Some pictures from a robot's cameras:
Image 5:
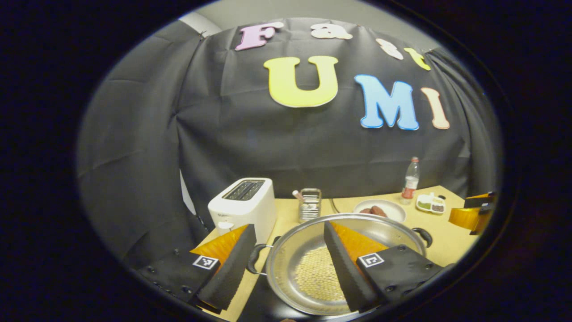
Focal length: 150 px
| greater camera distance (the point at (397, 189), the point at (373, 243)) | The point at (397, 189) |
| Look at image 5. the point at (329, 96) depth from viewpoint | 54 cm |
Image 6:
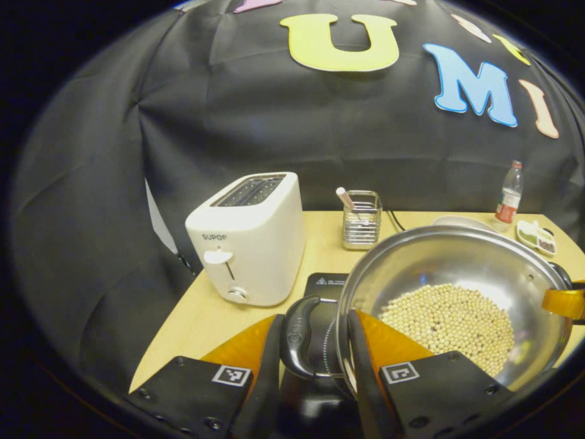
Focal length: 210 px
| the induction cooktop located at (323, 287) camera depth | 28 cm |
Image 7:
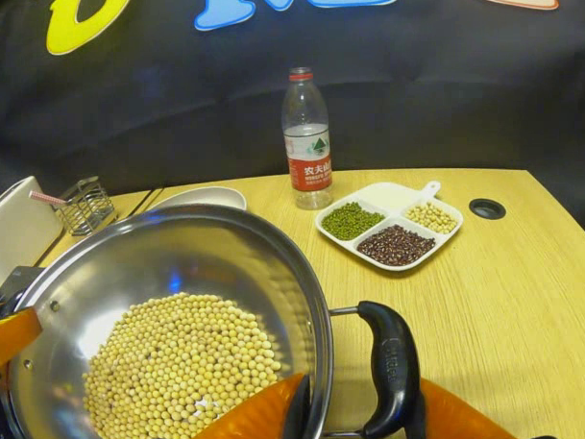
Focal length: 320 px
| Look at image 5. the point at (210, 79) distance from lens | 55 cm |
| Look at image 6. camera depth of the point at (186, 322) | 28 cm |
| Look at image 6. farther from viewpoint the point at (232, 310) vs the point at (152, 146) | The point at (152, 146) |
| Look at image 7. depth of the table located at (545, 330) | 20 cm |
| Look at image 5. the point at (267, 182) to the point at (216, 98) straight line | 52 cm |
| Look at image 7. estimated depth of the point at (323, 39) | 44 cm |
